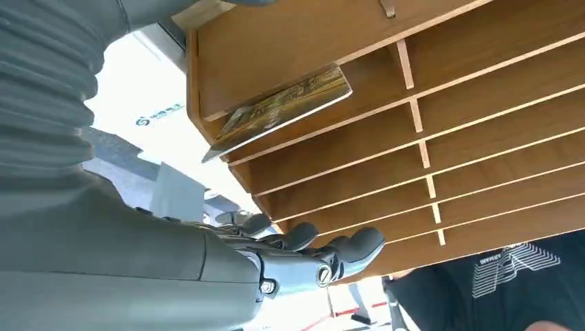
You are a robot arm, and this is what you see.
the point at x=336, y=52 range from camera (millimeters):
126
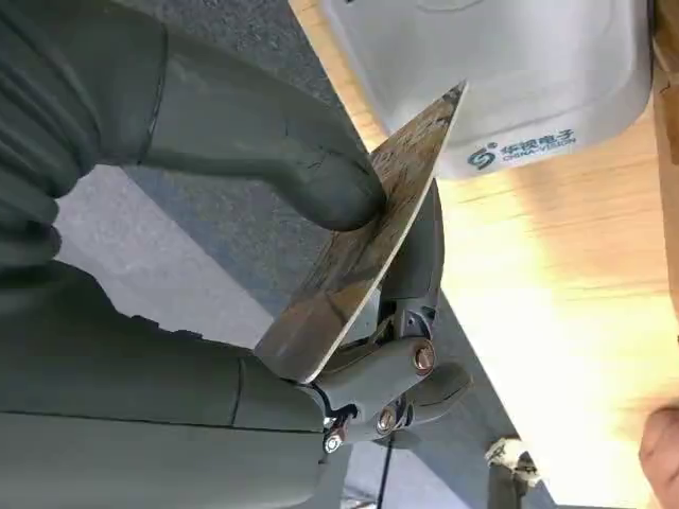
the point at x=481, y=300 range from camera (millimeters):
264
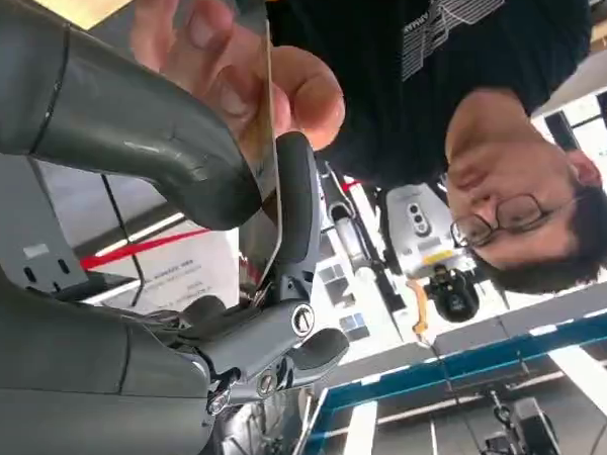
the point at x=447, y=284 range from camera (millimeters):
1816
